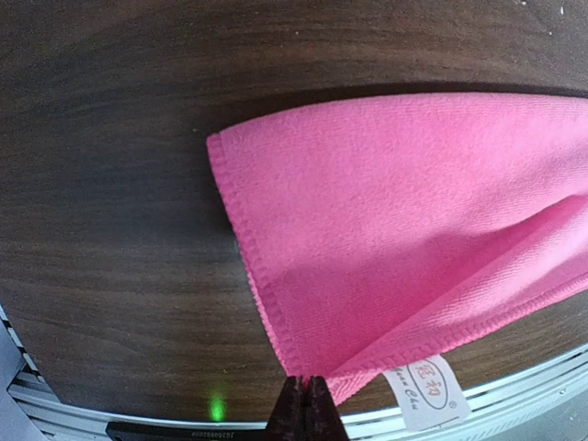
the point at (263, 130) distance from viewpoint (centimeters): 11.8
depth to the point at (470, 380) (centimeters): 21.4
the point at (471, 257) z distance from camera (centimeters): 13.7
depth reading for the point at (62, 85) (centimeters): 10.2
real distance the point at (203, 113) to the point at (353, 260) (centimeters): 8.8
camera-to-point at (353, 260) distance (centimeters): 13.0
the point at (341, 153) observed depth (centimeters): 12.2
